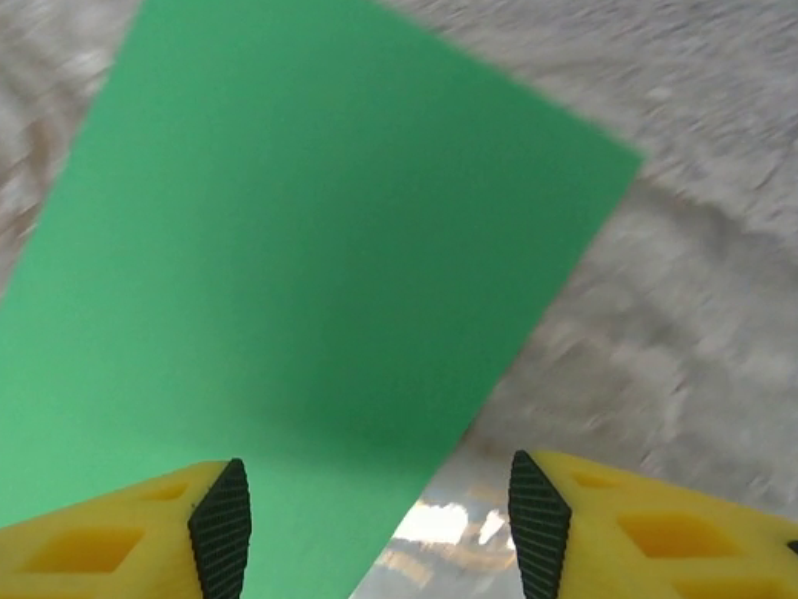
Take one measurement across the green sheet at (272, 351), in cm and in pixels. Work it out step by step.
Real size ≈ 9.6 cm
Edges: (32, 237), (456, 438)
Size in pixels = √((456 − 32)² + (438 − 237)²) = 469 px
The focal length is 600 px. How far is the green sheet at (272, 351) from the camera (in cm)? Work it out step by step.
Distance = focal length × real size / size in pixels = 600 × 9.6 / 469 = 12.3 cm
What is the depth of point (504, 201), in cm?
10.8
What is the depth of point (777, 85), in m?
0.098
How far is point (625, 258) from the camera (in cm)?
10.5
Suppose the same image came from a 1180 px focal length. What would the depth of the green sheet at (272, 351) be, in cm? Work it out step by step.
Distance = focal length × real size / size in pixels = 1180 × 9.6 / 469 = 24.2 cm
